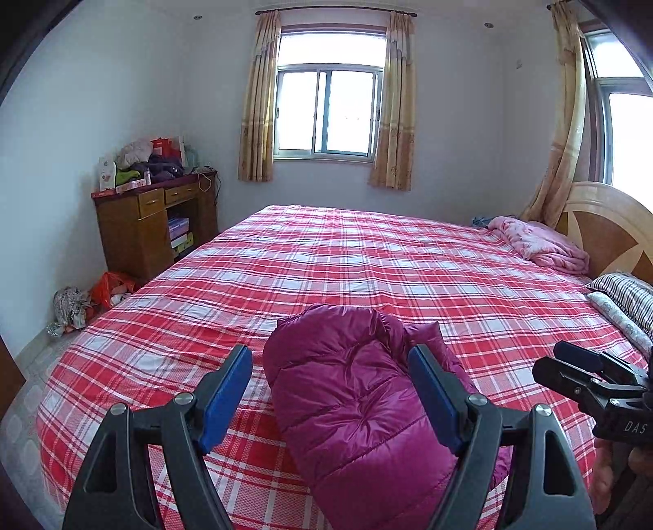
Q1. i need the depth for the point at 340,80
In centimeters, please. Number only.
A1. 176.5

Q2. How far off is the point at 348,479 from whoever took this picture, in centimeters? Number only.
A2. 16.0

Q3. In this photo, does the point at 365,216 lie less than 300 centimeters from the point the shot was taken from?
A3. yes

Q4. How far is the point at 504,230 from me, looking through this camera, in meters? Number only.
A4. 1.112

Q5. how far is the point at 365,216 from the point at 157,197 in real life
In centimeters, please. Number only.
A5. 143.2

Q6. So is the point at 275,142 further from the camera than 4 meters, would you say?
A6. no

